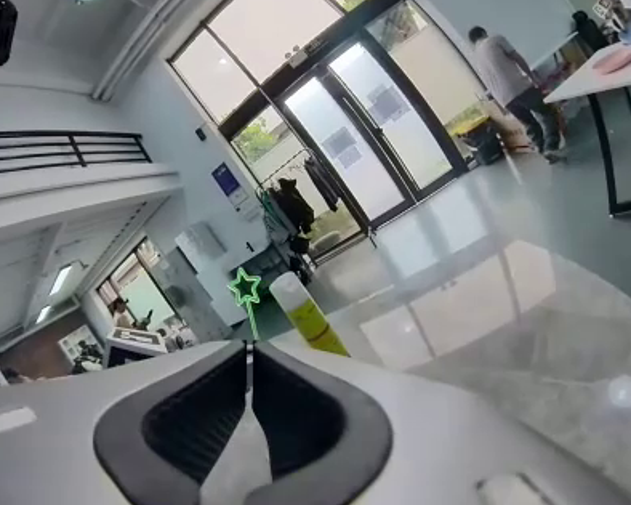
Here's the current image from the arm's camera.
### Is point (164, 228) more than 7 m from where the picture was taken? (yes/no)
No.

### I'd like the distance from the camera to point (164, 167). Report lengths in m. No need to be exact.
Maybe 3.0 m.

### How far back from the lens is point (159, 228) (m)? No need to be exact.
3.6 m or so.

### Please report the distance between the lens and point (321, 29). Report lengths in m. No need to be exact.
I'd say 2.6 m.

